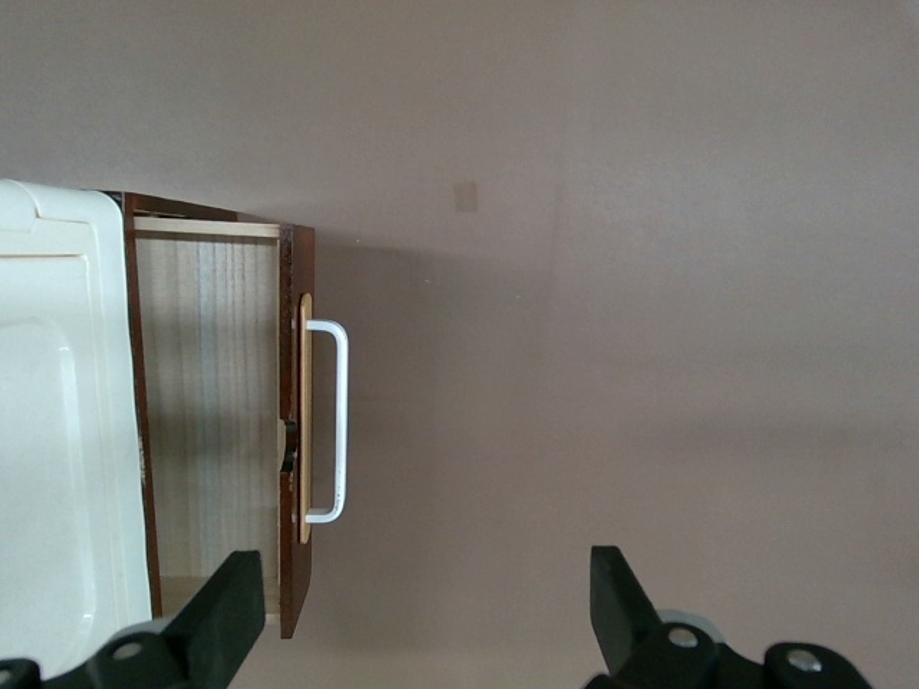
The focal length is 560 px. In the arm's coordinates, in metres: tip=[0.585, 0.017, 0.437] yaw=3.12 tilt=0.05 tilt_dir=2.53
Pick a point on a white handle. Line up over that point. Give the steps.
White handle: at (320, 326)
Going straight down, the gripper lands at: (434, 323)
Error right in the picture: about -0.086 m
Error up in the picture: about 0.022 m
Picture right, in the arm's axes = (cos(yaw), sin(yaw)) = (cos(3.12), sin(3.12)) = (-1.000, 0.022)
Picture up, in the arm's axes = (-sin(yaw), cos(yaw)) = (-0.022, -1.000)
Move = error right * picture right + error up * picture up = -0.086 * (-1.000, 0.022) + 0.022 * (-0.022, -1.000) = (0.086, -0.024) m
Target = tip + move = (0.585, 0.017) + (0.086, -0.024) = (0.671, -0.007) m
Length of the move = sqrt(0.086^2 + (-0.024)^2) = 0.089 m
Lined up before the move (within 0.02 m)? 0.089 >= 0.02, so no
